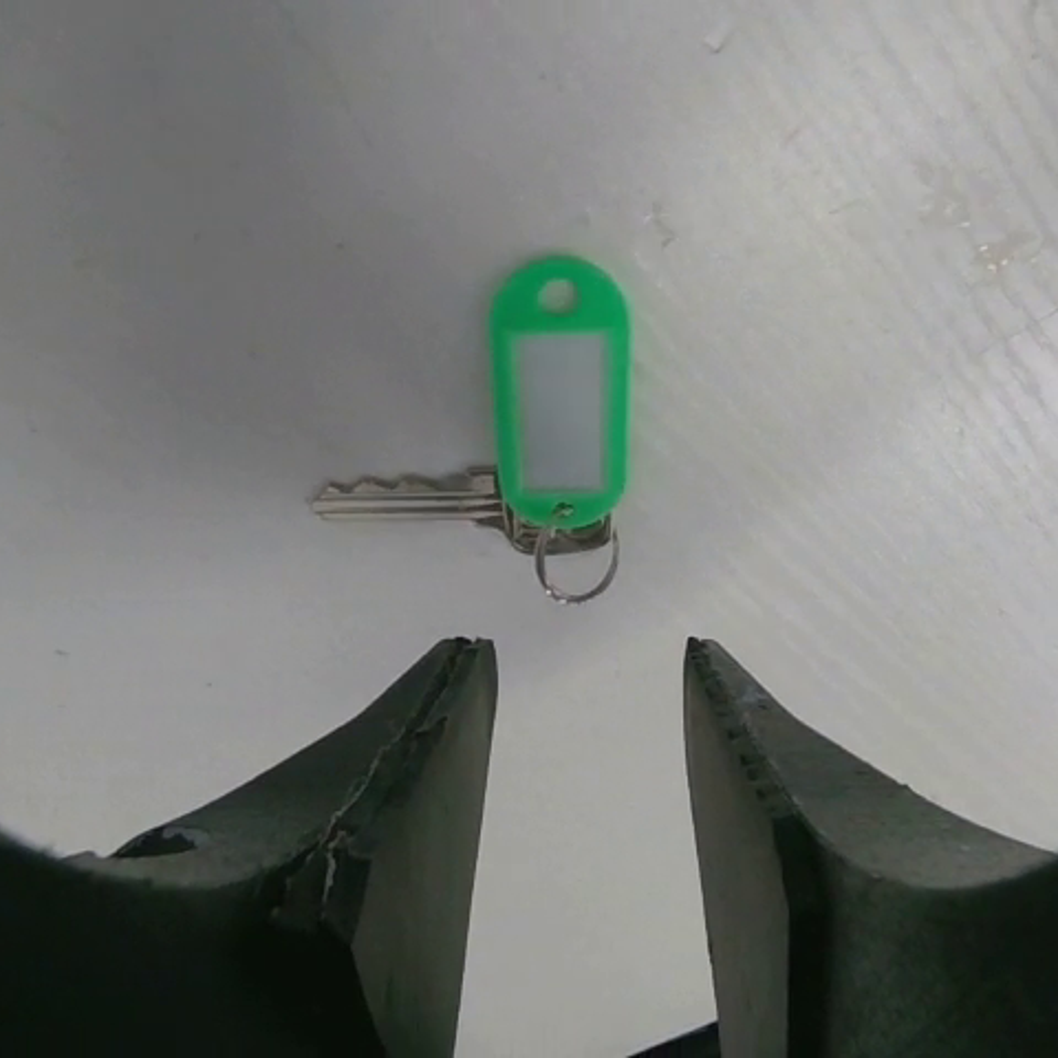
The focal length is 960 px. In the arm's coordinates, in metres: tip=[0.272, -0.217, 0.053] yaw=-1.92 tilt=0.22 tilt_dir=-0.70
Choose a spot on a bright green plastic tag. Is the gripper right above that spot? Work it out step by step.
Bright green plastic tag: at (558, 397)
Spot straight below the gripper: (573, 531)
Gap right in the image ≈ -0.002 m
Gap up in the image ≈ 0.028 m
Image right, in the arm's axes = (cos(yaw), sin(yaw)) = (cos(-1.92), sin(-1.92)) = (-0.342, -0.940)
Image up, in the arm's axes = (-sin(yaw), cos(yaw)) = (0.940, -0.342)
Move = gap right * image right + gap up * image up = -0.002 * (-0.342, -0.940) + 0.028 * (0.940, -0.342) = (0.027, -0.008) m
Goal = tip + move = (0.272, -0.217) + (0.027, -0.008) = (0.299, -0.225) m
Distance to move = sqrt(0.027^2 + (-0.008)^2) = 0.028 m
Lined up (within 0.02 m)? 0.028 >= 0.02, so no
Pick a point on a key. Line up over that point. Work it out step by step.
Key: at (408, 499)
Spot straight below the gripper: (573, 531)
Gap right in the image ≈ -0.028 m
Gap up in the image ≈ 0.008 m
Image right, in the arm's axes = (cos(yaw), sin(yaw)) = (cos(-1.92), sin(-1.92)) = (-0.342, -0.940)
Image up, in the arm's axes = (-sin(yaw), cos(yaw)) = (0.940, -0.342)
Move = gap right * image right + gap up * image up = -0.028 * (-0.342, -0.940) + 0.008 * (0.940, -0.342) = (0.017, 0.024) m
Goal = tip + move = (0.272, -0.217) + (0.017, 0.024) = (0.289, -0.193) m
Distance to move = sqrt(0.017^2 + 0.024^2) = 0.029 m
Already lined up (within 0.02 m)? 0.029 >= 0.02, so no
